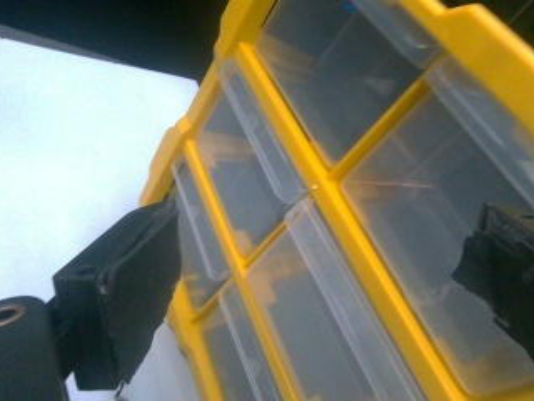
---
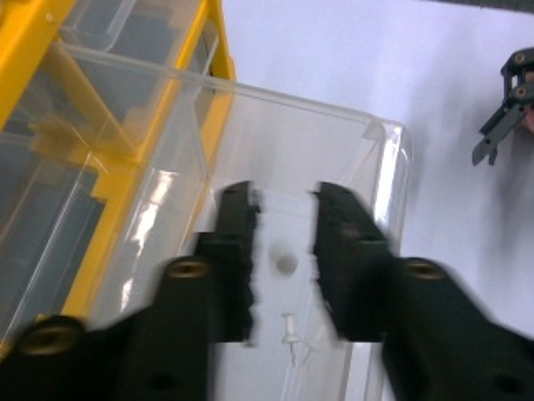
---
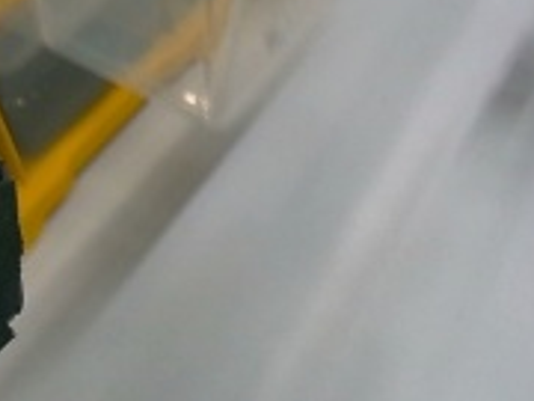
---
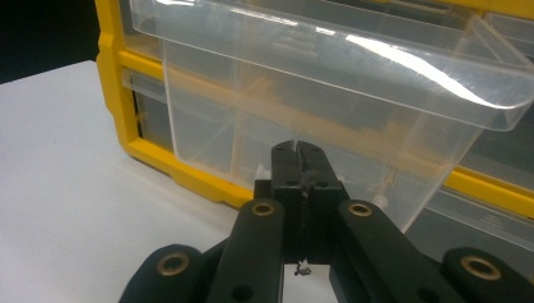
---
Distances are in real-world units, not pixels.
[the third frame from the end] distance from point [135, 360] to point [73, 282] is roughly 5.6 inches
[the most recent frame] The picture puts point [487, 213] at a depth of 6.7 inches.
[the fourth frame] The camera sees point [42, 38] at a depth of 16.9 inches.
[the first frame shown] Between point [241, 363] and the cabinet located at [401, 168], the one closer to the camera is the cabinet located at [401, 168].
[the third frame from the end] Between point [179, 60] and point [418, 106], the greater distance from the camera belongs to point [418, 106].
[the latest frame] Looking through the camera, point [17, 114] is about 13.3 inches away.
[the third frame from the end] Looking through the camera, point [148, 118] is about 6.0 inches away.
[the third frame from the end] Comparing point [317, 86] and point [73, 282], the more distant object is point [317, 86].
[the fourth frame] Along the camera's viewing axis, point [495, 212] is 6.6 inches out.
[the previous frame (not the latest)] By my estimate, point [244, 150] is 13.4 inches from the camera.
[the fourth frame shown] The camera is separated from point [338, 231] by 2.9 inches.
